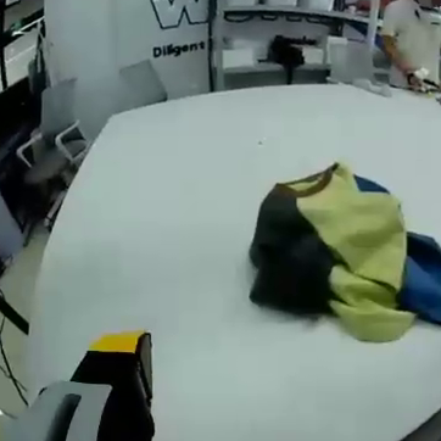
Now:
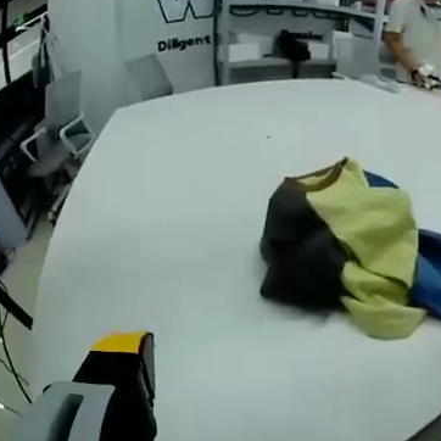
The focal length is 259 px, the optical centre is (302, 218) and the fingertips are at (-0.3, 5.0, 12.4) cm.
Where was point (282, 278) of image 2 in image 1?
[271, 283]
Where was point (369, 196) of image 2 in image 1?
[359, 201]
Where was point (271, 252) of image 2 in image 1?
[260, 258]
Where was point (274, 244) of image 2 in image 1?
[264, 249]
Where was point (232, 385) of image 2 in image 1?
[223, 387]
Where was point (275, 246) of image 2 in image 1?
[265, 252]
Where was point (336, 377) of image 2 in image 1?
[326, 379]
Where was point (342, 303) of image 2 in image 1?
[331, 307]
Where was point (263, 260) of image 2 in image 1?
[253, 265]
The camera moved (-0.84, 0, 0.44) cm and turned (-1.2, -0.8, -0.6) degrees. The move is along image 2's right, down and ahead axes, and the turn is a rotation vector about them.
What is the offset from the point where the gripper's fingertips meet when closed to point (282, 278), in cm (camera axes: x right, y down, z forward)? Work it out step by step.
Same point in image 1: (271, 283)
Lens distortion: small
Without the rotation = (271, 283) rotated by (1.2, 0.8, 0.6) degrees = (274, 277)
Shift in x = 274 − 282 = -8 px, too small to triangulate
Depth ≈ 25.8 cm
Right of the camera = (x − centre x) × depth ÷ focal length = (282 − 302) × 25.8 ÷ 259 = -2.0 cm
Down from the camera = (y − centre y) × depth ÷ focal length = (278 − 218) × 25.8 ÷ 259 = 6.0 cm
From the fingertips = (right, down, depth) − fingertips = (-2.0, 6.0, 25.8) − (-0.3, 5.0, 12.4) = (-1.7, 1.0, 13.4) cm
If I closed now, would that point be between the fingertips? no
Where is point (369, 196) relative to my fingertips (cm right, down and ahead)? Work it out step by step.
Same point in image 1: (359, 201)
Lens distortion: small
Without the rotation = (359, 201) rotated by (1.2, 0.8, 0.6) degrees = (363, 196)
Shift in x = 363 − 369 = -6 px, too small to triangulate
Depth ≈ 29.7 cm
Right of the camera ≈ 8.0 cm
Down from the camera ≈ -2.5 cm
From the fingertips = (right, down, depth) − fingertips = (8.0, -2.5, 29.7) − (-0.3, 5.0, 12.4) = (8.3, -7.5, 17.3) cm
If I closed now, would that point be between the fingertips? no
